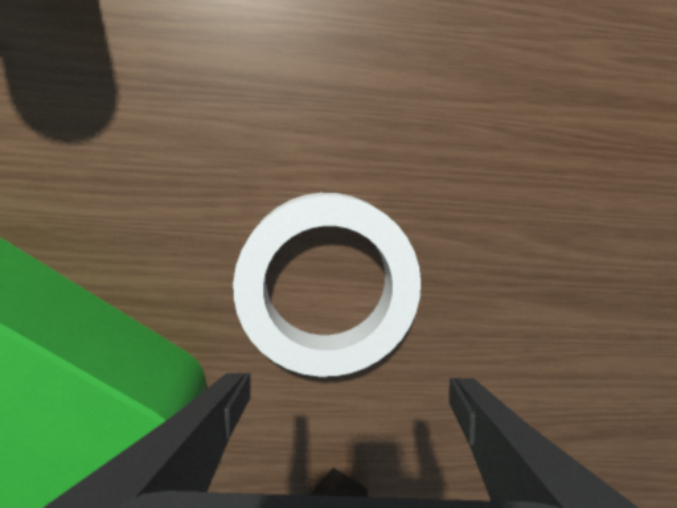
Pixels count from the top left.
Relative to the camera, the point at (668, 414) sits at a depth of 33 cm.
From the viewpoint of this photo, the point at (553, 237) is 29 cm away.
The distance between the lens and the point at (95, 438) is 29 cm.
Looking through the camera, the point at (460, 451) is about 32 cm away.
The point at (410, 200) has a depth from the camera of 28 cm.
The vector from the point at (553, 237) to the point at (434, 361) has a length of 11 cm.
